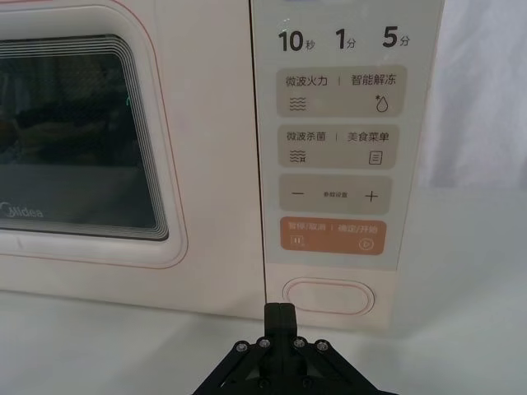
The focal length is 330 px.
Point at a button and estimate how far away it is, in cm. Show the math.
Location: (328, 296)
Edge pixels: (283, 293), (374, 299)
Size in the image = sqrt((374 - 283)**2 + (299 - 293)**2) = 91 px
Real size ~ 5.7 cm
Distance = focal length * real size / size in the image = 330 * 5.7 / 91 = 20.7 cm
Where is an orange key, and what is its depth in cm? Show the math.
Location: (333, 235)
Edge pixels: (280, 233), (385, 238)
Size in the image = sqrt((385 - 280)**2 + (238 - 233)**2) = 105 px
Real size ~ 5.9 cm
Distance = focal length * real size / size in the image = 330 * 5.9 / 105 = 18.5 cm
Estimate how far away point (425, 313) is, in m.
0.24
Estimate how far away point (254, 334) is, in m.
0.23
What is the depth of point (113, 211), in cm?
21.6
